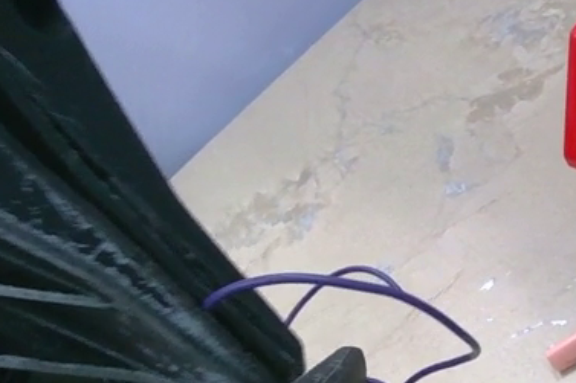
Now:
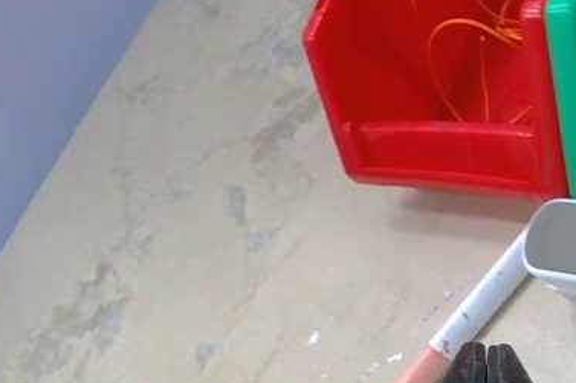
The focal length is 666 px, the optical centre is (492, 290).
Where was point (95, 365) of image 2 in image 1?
[282, 252]
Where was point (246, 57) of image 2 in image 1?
[483, 28]
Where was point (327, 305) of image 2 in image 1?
[507, 262]
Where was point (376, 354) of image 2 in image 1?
[542, 315]
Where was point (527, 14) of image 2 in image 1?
out of view
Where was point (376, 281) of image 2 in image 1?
[558, 254]
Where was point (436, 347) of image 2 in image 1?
out of view
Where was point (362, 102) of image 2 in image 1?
out of view
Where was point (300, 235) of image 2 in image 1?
[496, 196]
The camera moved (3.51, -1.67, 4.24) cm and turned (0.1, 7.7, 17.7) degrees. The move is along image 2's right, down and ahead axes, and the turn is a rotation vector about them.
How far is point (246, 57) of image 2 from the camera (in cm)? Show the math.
Same point in image 1: (483, 28)
Lens distortion: small
Without the rotation = (483, 28) rotated by (-0.1, -7.7, -17.7) degrees = (313, 54)
Shift in x = 313 - 246 = 67 px
Pixels from centre = 313 - 492 = -179 px
Depth = (focal length * move right - pixels from centre * move ahead) / shift = (666 * 3.51 - (-179) * 4.24) / 67 = (2337.66 - (-758.96)) / 67 = 3096.62 / 67 = 46.2 cm
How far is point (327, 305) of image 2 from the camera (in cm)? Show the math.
Same point in image 1: (507, 262)
Lens distortion: small
Without the rotation = (507, 262) rotated by (-0.1, -7.7, -17.7) degrees = (409, 274)
Shift in x = 409 - 327 = 82 px
Pixels from centre = 409 - 492 = -83 px
Depth = (focal length * move right - pixels from centre * move ahead) / shift = (666 * 3.51 - (-83) * 4.24) / 82 = (2337.66 - (-351.92)) / 82 = 2689.58 / 82 = 32.8 cm
